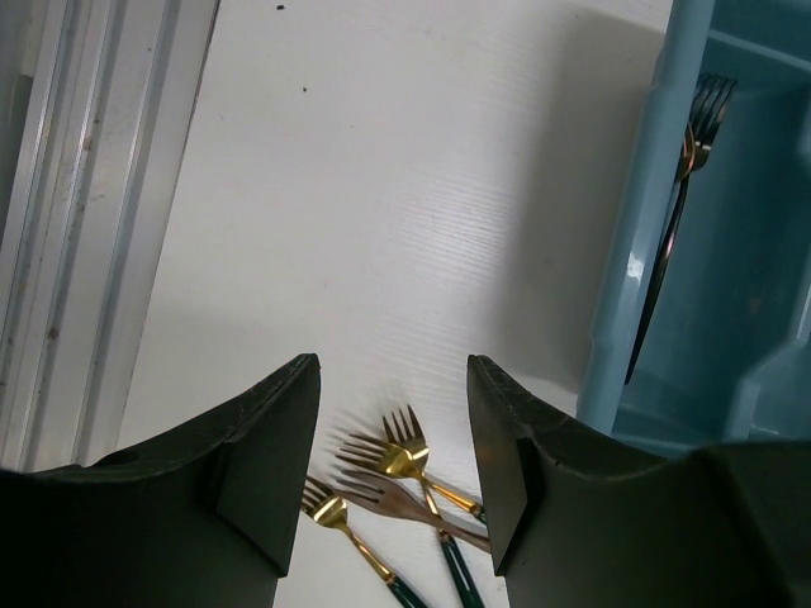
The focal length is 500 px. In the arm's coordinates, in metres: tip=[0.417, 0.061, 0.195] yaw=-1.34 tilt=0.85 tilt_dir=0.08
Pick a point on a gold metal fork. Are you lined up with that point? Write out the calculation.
Gold metal fork: at (322, 503)
Spot straight below the gripper: (354, 322)
Error right in the image ~ -0.023 m
Error up in the image ~ -0.123 m
Image right, in the arm's axes = (cos(yaw), sin(yaw)) = (cos(-1.34), sin(-1.34)) = (0.229, -0.973)
Image up, in the arm's axes = (-sin(yaw), cos(yaw)) = (0.973, 0.229)
Move = error right * image right + error up * image up = -0.023 * (0.229, -0.973) + (-0.123) * (0.973, 0.229) = (-0.125, -0.006) m
Goal = tip + move = (0.417, 0.061) + (-0.125, -0.006) = (0.292, 0.055) m
Length of the move = sqrt((-0.125)**2 + (-0.006)**2) = 0.125 m
Lined up (within 0.02 m)? 0.125 >= 0.02, so no
